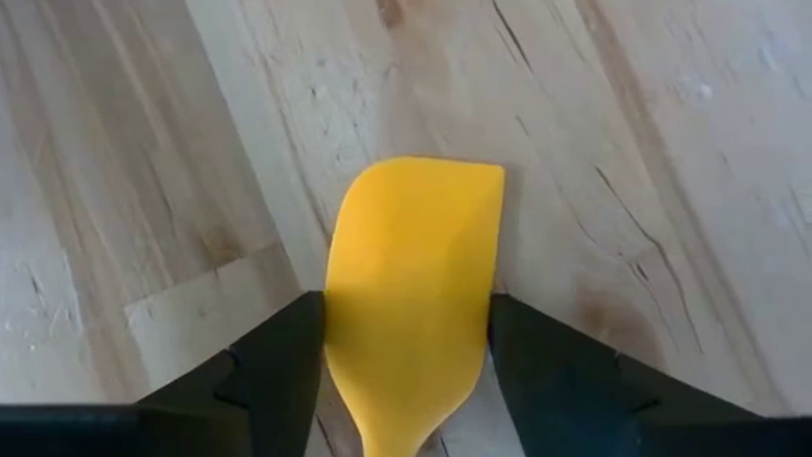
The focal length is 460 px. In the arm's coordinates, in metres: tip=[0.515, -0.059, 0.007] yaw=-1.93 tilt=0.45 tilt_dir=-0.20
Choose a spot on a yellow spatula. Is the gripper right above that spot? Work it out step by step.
Yellow spatula: pixel (415, 288)
Where the gripper would land: (407, 322)
Gap right in the picture: about 0.001 m
Gap up in the picture: about 0.009 m
Picture right, in the arm's axes = (cos(yaw), sin(yaw)) = (cos(-1.93), sin(-1.93)) = (-0.352, -0.936)
Picture up, in the arm's axes = (-sin(yaw), cos(yaw)) = (0.936, -0.352)
Move = gap right * picture right + gap up * picture up = 0.001 * (-0.352, -0.936) + 0.009 * (0.936, -0.352) = (0.008, -0.004) m
Target = tip + move = (0.515, -0.059) + (0.008, -0.004) = (0.523, -0.063) m
Distance to move = sqrt(0.008^2 + (-0.004)^2) = 0.009 m
Lined up (within 0.02 m)? 0.009 < 0.02, so yes
